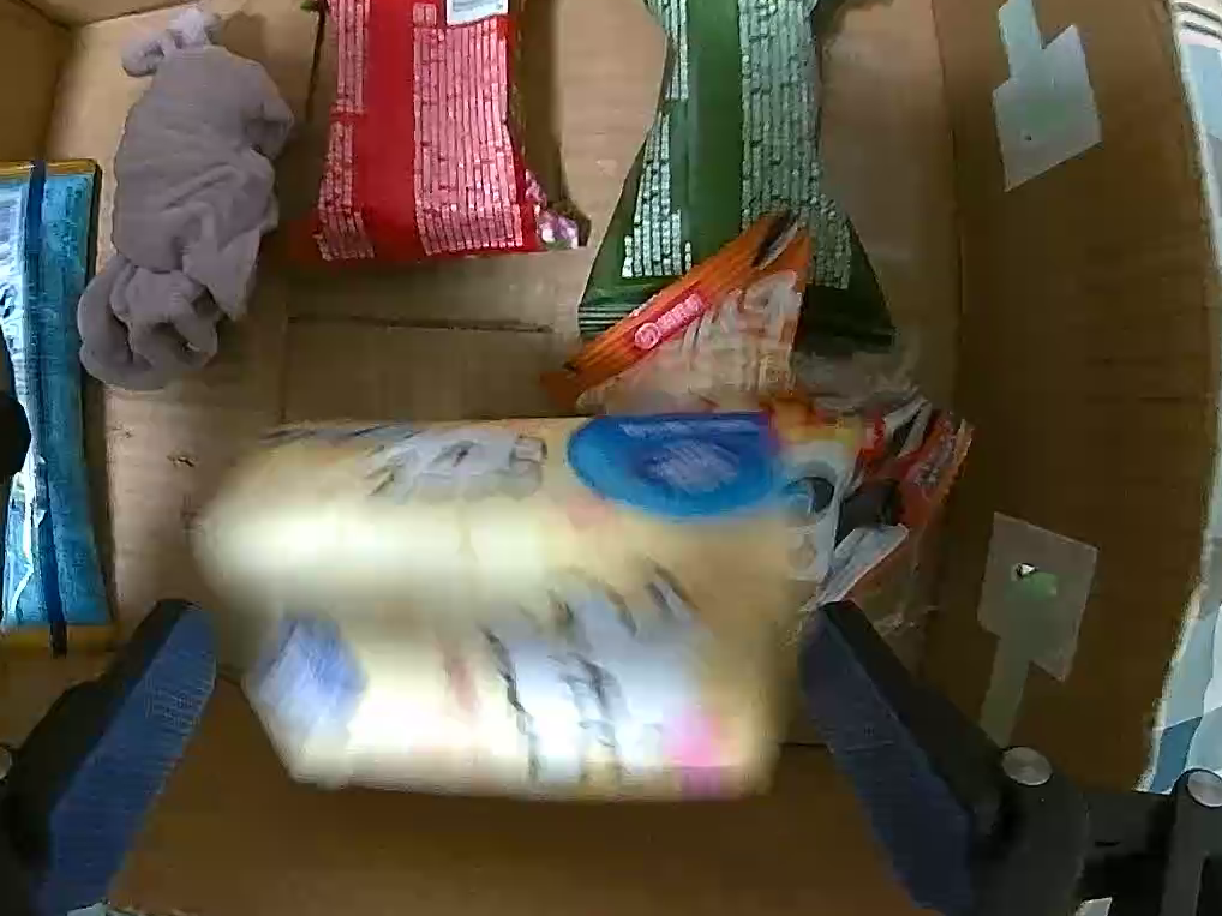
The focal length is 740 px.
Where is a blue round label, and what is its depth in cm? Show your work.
Position in the image: (678, 464)
Endpoints: (570, 466), (778, 466)
Apparent size = 778 − 570 = 208 px
True size ≈ 3.6 cm
Depth = focal length × true size ÷ apparent size = 740 × 3.6 ÷ 208 = 12.8 cm
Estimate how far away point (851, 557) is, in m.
0.16
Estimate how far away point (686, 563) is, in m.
0.12
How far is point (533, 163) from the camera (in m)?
0.21
